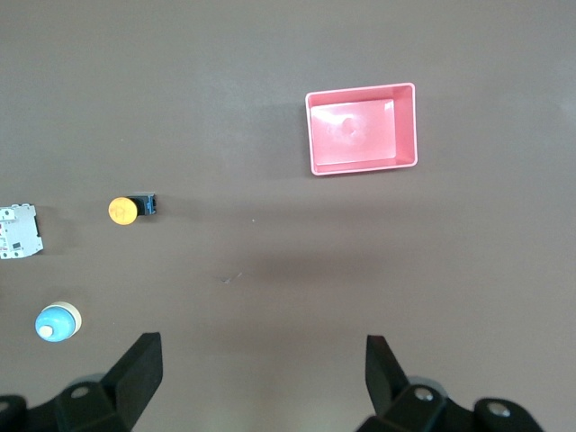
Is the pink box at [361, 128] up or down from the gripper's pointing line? up
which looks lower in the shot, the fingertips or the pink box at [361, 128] the fingertips
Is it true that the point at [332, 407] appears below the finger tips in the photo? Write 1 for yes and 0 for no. 1
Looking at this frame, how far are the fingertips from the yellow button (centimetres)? 39.0 centimetres
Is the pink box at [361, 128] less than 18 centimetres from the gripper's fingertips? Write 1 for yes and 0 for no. 0
